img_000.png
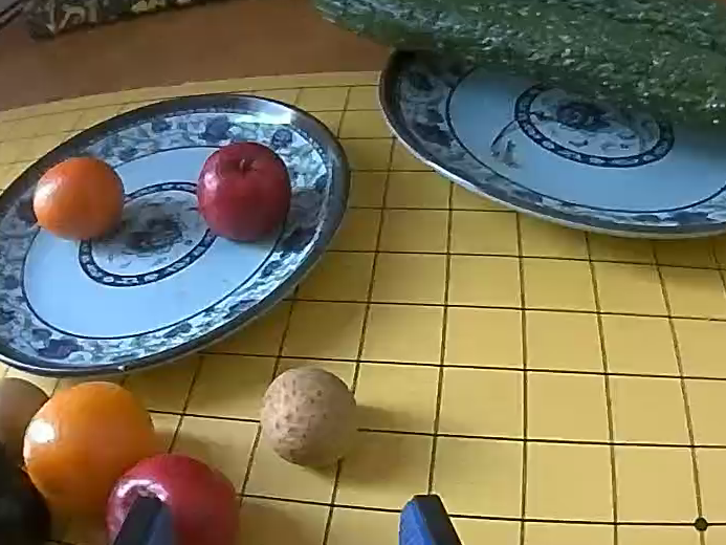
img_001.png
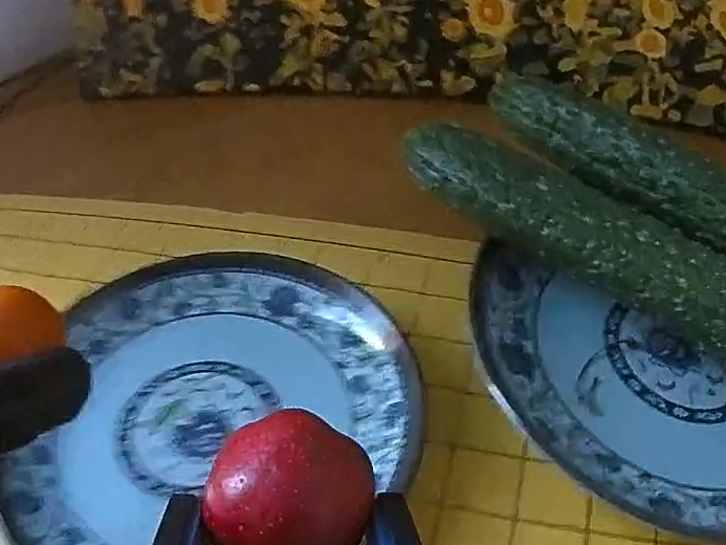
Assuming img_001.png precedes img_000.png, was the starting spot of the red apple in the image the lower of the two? yes
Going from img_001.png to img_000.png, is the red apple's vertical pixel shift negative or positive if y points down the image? negative
